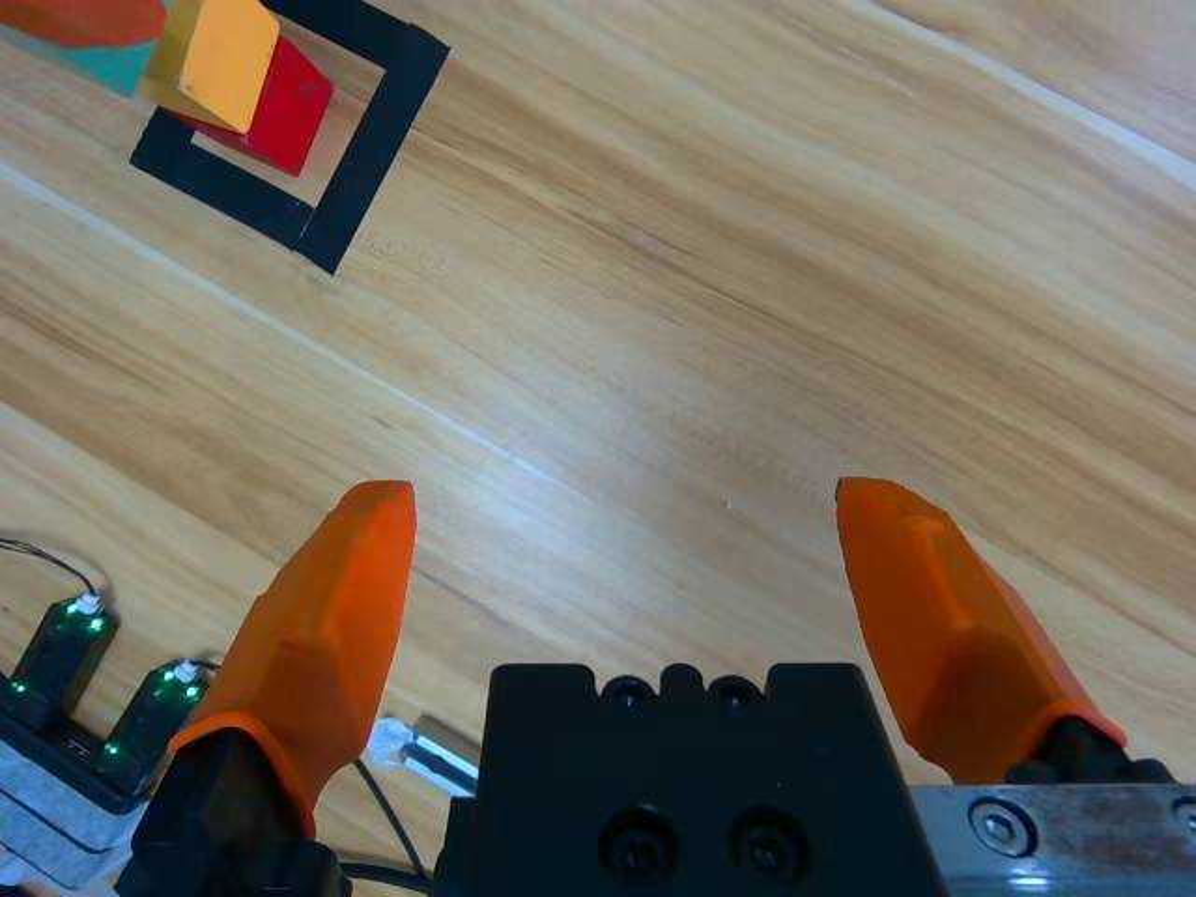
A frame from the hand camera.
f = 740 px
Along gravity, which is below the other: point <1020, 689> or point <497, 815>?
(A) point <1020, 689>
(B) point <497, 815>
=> (A) point <1020, 689>
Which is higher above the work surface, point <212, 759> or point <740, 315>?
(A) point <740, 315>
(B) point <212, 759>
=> (B) point <212, 759>
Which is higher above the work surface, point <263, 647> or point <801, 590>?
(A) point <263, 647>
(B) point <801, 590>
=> (A) point <263, 647>
